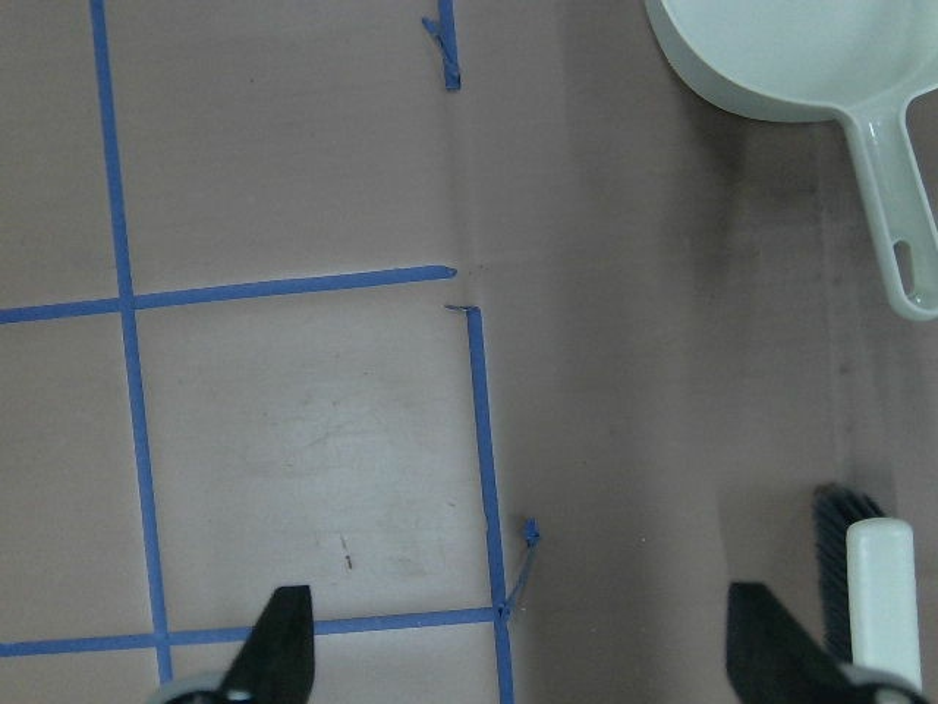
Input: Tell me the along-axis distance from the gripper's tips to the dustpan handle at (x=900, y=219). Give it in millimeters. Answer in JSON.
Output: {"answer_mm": 232}
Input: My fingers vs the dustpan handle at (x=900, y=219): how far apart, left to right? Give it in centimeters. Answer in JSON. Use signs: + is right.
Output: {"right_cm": 22.4}
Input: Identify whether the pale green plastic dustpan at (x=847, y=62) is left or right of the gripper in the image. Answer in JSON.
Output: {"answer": "right"}
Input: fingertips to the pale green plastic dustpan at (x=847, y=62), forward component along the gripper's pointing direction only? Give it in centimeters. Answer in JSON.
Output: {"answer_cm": 31.6}
